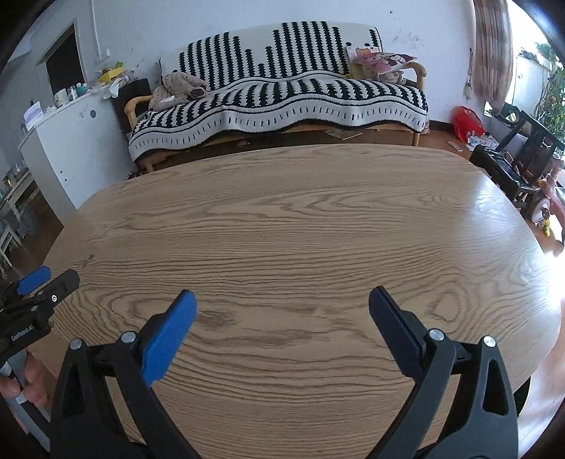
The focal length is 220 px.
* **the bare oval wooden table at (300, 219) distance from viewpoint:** 305 mm.
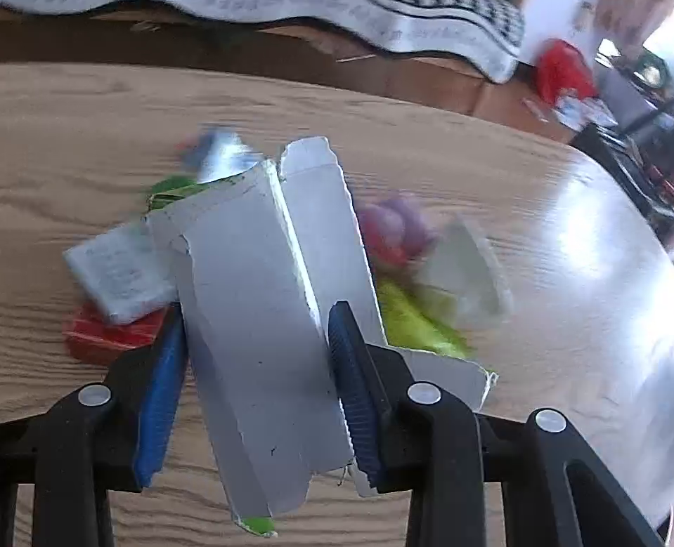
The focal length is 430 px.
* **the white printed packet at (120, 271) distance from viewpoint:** 213 mm.
